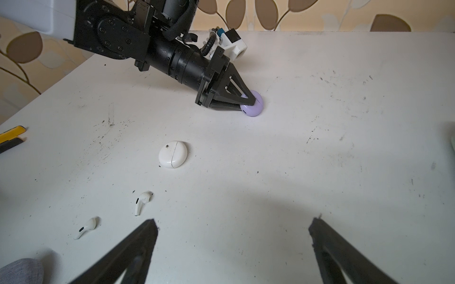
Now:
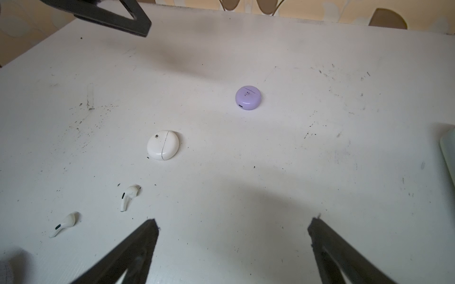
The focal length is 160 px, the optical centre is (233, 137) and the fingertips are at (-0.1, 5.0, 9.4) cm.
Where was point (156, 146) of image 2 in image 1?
[167, 155]
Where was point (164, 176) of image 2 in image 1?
[174, 182]
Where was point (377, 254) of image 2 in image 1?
[385, 258]
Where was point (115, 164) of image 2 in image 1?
[130, 173]
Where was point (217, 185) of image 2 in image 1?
[222, 190]
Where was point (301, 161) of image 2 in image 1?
[304, 165]
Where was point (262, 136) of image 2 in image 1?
[265, 142]
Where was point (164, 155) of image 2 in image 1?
[173, 163]
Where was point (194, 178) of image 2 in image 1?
[201, 184]
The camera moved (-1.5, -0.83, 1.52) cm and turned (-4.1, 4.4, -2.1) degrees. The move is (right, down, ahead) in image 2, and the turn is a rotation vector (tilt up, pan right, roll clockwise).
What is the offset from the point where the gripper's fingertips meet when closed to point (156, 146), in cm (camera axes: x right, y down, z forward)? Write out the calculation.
Same point in image 1: (167, 155)
Lens distortion: small
With the camera's turn undone = (167, 155) rotated by (4.1, -4.4, 2.1) degrees = (152, 141)
Shift in y = 141 - 146 = -5 px, too small to triangulate
Depth by eye ≈ 25.1 cm
Right of the camera = (x - centre x) * depth / focal length = (156 - 233) * 25.1 / 160 = -12.1 cm
Down from the camera = (y - centre y) * depth / focal length = (146 - 137) * 25.1 / 160 = 1.4 cm
From the fingertips = (right, down, depth) - fingertips = (-12.1, 1.4, 25.1) - (-0.1, 5.0, 9.4) = (-12.0, -3.6, 15.7) cm
Between the fingers? no
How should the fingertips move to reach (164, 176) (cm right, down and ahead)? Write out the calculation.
Same point in image 1: (174, 182)
Lens distortion: small
With the camera's turn undone = (174, 182) rotated by (4.1, -4.4, 2.1) degrees = (159, 169)
Shift in y = 169 - 176 = -7 px, too small to triangulate
Depth by eye ≈ 24.9 cm
Right of the camera ≈ -10.7 cm
Down from the camera ≈ 5.6 cm
From the fingertips = (right, down, depth) - fingertips = (-10.7, 5.6, 24.9) - (-0.1, 5.0, 9.4) = (-10.6, 0.6, 15.5) cm
Between the fingers? no
